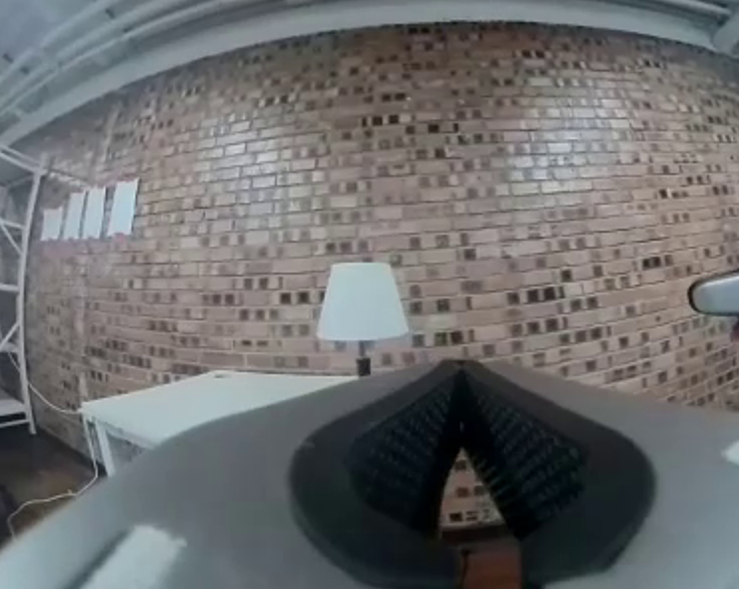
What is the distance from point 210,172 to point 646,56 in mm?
2419

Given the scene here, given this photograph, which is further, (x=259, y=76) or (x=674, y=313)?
(x=259, y=76)

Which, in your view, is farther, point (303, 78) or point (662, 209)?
point (303, 78)

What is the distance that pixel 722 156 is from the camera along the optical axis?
74.8cm

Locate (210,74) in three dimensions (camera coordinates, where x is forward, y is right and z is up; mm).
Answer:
(1387, -983, 1142)

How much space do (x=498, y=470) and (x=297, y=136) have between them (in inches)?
55.98

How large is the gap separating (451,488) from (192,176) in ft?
5.755

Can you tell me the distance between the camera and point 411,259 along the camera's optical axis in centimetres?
112.6

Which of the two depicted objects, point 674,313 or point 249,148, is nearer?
point 674,313

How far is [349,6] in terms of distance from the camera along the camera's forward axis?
1.213 metres

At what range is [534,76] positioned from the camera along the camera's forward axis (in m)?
0.991

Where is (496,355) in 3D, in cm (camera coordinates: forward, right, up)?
(105.8, 45.3, -24.1)

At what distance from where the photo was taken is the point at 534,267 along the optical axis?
1.020 m

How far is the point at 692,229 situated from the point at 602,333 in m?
0.692

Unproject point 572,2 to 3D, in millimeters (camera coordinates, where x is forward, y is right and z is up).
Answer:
(909, 1078, 1644)

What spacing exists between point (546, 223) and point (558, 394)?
3.789 feet

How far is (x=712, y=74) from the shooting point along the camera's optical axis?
0.699 m

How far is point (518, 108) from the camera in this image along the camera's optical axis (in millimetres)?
1016

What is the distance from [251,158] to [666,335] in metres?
1.983

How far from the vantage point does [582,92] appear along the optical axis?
0.937m

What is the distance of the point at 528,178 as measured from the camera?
101.5 cm
